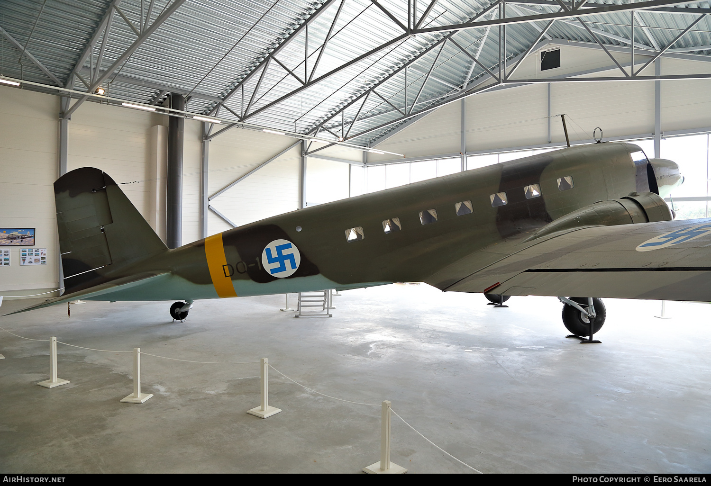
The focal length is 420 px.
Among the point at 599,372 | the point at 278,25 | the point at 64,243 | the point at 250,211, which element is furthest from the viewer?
the point at 250,211

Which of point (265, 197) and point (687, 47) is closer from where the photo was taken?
point (687, 47)

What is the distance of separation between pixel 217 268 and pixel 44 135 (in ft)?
50.1

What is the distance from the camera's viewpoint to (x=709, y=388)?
7.09 metres

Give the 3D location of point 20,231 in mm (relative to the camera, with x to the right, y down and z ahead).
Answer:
(-14279, -495, 18000)

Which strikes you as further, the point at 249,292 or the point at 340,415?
the point at 249,292

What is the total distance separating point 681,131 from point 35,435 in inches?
962

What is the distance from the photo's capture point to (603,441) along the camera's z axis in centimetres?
523

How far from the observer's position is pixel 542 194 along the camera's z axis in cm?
919

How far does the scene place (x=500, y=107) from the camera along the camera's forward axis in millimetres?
24578

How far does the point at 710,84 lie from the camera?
18562 mm

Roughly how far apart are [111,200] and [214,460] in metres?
7.08

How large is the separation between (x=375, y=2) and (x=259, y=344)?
10940 millimetres

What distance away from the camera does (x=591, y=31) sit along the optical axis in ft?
57.1

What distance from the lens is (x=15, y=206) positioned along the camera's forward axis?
17891 millimetres

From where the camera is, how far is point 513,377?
7.71 metres

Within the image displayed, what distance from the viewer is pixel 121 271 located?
31.0 feet

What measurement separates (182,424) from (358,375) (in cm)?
324

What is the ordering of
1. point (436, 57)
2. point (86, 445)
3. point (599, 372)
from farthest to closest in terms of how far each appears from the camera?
point (436, 57)
point (599, 372)
point (86, 445)

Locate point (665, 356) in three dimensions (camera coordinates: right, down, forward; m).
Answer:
(6.63, 2.44, 9.03)

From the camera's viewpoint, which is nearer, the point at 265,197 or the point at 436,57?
the point at 436,57

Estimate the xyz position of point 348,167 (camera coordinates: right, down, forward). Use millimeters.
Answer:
(-537, -5489, 30844)

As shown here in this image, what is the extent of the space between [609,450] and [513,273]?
8.00 feet
